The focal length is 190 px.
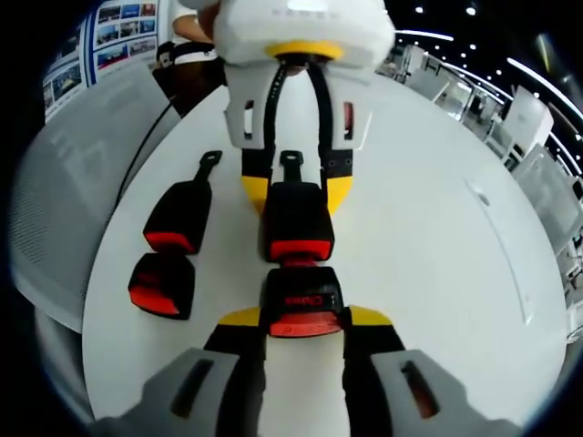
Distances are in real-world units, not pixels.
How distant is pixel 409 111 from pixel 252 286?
669 mm

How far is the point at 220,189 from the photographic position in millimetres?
197

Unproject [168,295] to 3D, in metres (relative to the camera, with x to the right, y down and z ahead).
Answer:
(-0.087, 0.049, 0.102)

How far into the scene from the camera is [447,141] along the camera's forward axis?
378 mm

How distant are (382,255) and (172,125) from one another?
45.1 centimetres

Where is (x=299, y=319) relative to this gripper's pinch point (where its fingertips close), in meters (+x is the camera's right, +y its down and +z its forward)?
(-0.003, -0.005, -0.022)

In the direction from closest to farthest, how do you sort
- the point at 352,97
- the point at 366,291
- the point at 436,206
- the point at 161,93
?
the point at 352,97
the point at 366,291
the point at 436,206
the point at 161,93

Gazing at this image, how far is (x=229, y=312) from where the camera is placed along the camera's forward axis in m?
0.125

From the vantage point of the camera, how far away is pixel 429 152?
0.305 metres

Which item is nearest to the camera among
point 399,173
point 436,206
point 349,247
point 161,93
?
point 349,247

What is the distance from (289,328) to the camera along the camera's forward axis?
0.341 ft

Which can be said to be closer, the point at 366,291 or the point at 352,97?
the point at 352,97

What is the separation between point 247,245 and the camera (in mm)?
160

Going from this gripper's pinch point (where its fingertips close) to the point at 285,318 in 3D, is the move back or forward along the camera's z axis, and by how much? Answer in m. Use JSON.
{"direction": "back", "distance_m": 0.022}

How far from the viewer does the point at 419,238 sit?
6.93 inches

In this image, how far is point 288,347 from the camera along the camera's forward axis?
0.114m

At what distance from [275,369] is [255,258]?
0.089 m

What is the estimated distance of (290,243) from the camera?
132mm

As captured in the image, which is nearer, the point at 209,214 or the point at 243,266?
the point at 243,266

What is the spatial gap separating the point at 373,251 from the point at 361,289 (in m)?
0.039

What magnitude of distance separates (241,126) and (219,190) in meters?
0.100

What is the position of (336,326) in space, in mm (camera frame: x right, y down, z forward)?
(24, 64, 106)

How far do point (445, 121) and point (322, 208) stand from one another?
0.819 m

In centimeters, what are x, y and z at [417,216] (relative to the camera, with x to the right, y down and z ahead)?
(14.1, -0.8, 19.4)

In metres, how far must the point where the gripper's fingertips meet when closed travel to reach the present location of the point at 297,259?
0.038

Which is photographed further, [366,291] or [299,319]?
[366,291]

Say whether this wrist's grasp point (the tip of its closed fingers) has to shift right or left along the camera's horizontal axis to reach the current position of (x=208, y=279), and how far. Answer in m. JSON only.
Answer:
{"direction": "left", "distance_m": 0.075}
